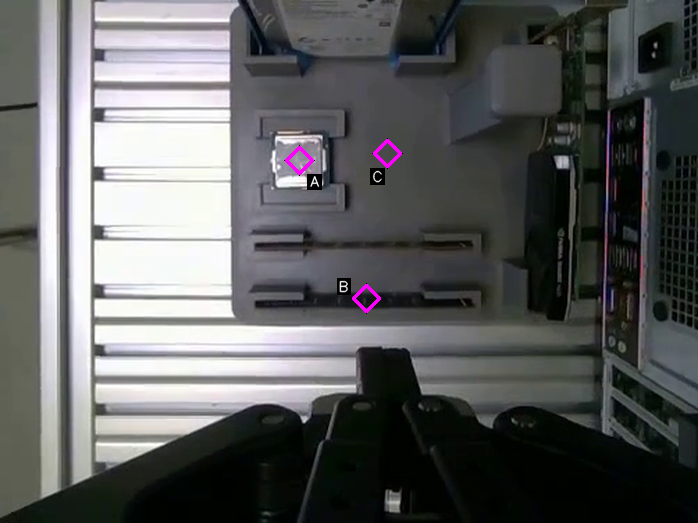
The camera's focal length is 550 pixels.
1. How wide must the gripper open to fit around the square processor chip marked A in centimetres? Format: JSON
{"result_cm": 3.5}
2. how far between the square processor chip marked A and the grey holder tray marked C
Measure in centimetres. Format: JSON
{"result_cm": 5.7}
